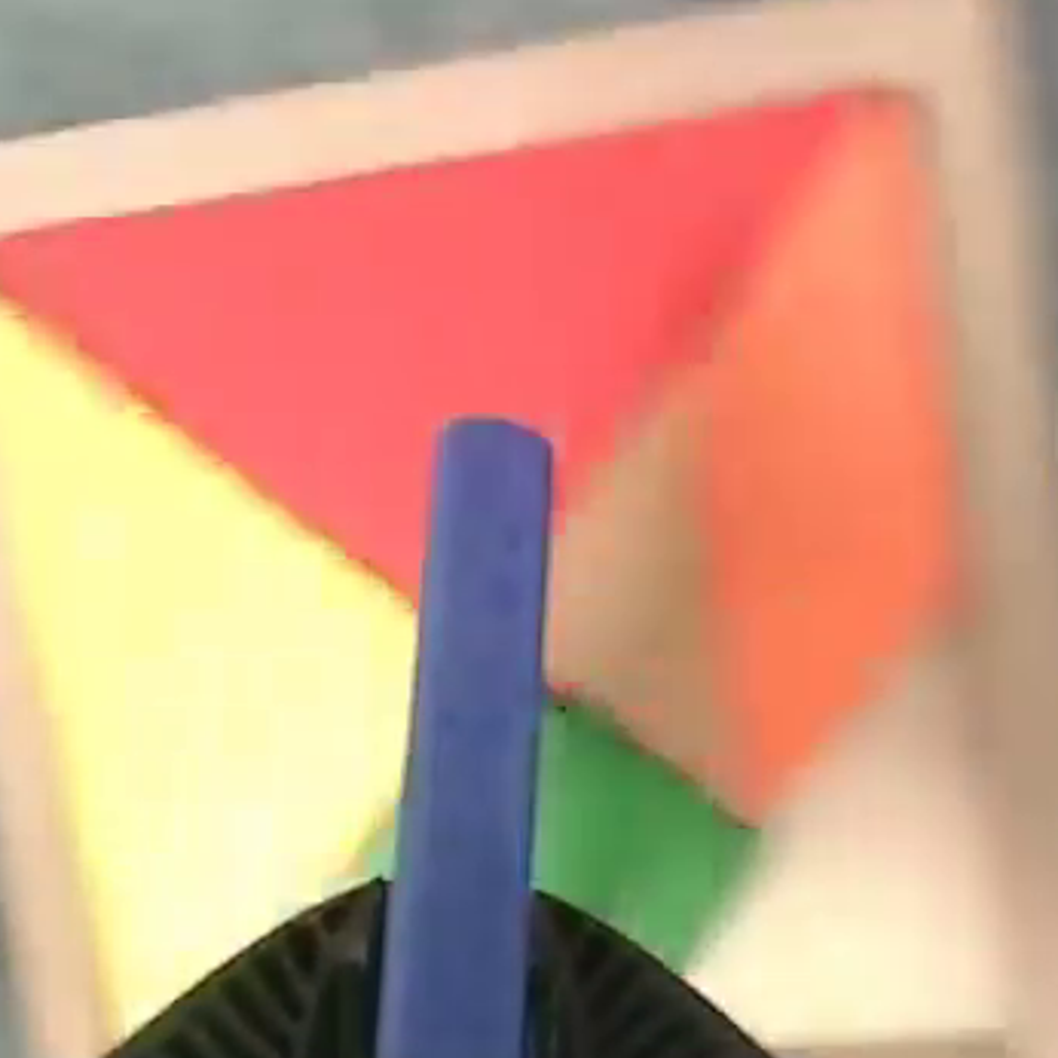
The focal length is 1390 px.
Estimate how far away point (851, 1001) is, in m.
0.158
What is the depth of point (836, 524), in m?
0.149
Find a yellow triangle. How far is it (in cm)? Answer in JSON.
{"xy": [221, 662], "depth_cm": 16.2}
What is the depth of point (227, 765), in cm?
16.3
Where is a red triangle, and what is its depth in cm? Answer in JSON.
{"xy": [310, 325], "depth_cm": 15.6}
